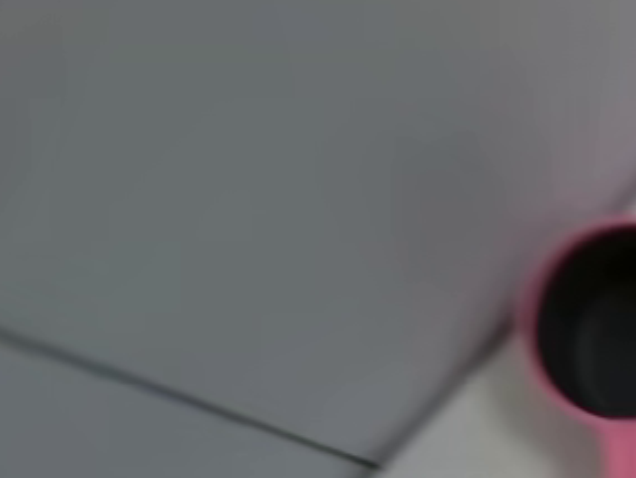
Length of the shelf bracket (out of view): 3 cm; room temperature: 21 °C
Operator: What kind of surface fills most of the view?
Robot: Smooth, gray, tile-like panels
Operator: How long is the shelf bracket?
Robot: The shelf bracket is 3 cm long.
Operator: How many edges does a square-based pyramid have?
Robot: Eight edges
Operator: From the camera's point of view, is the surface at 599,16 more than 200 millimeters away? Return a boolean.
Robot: True
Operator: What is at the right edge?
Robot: A round, pink-rimmed object with a dark inside
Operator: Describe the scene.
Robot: A blurry close-up shows smooth gray panels with dark seams between them. A round pink object with a dark interior is partly cut off by the edge of the picture, next to a paler area.
